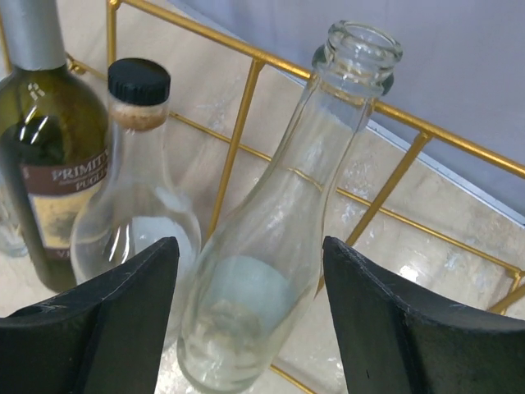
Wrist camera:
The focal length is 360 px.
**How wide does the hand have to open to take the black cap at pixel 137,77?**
Approx. 27mm.

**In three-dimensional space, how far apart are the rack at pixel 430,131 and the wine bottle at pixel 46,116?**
Approx. 212mm.

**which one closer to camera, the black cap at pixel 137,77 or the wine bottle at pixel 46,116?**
The black cap.

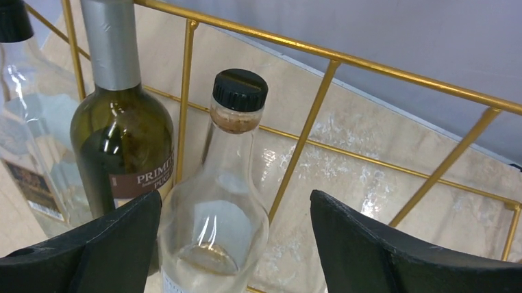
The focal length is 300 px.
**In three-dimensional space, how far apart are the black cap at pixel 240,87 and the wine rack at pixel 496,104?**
Approx. 128mm.

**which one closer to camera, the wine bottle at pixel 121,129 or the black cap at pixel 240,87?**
The black cap.

